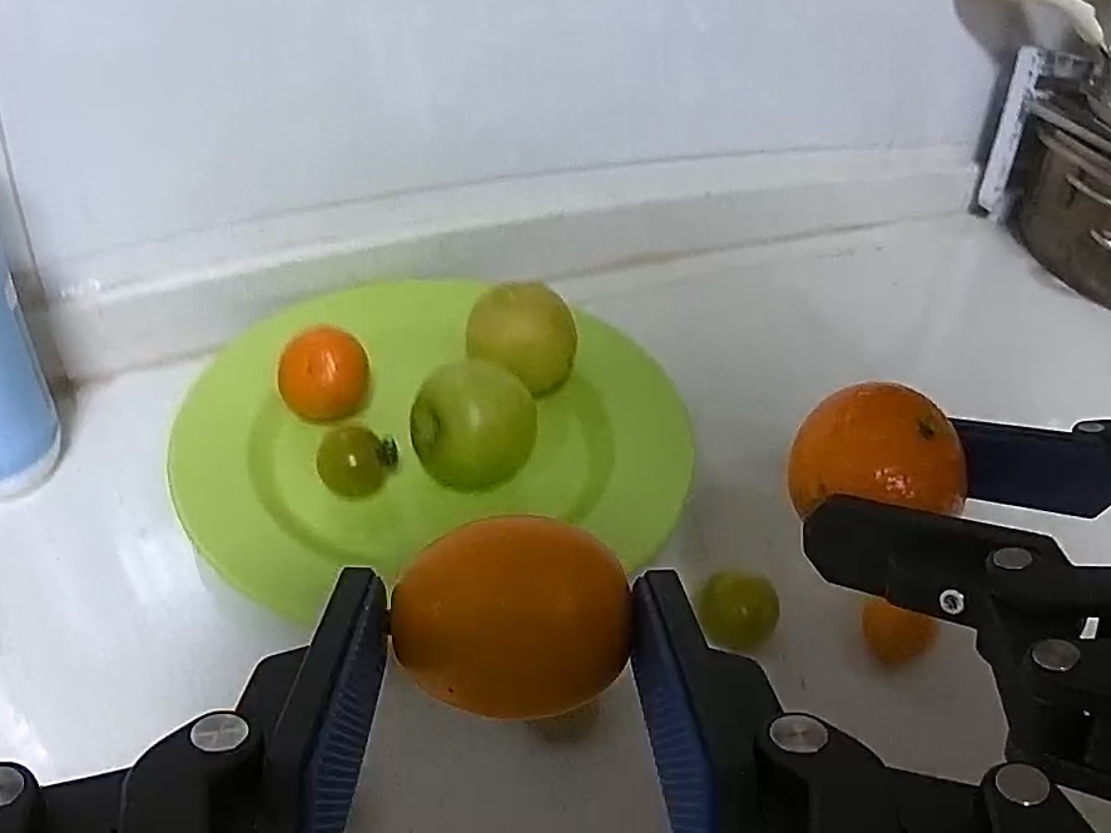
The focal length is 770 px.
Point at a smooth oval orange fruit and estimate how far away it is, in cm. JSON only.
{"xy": [512, 619], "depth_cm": 10.5}
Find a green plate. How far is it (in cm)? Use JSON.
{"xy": [610, 467], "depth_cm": 31.4}
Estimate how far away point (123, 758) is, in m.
0.21
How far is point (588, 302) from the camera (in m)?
0.43
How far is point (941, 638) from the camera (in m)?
0.26
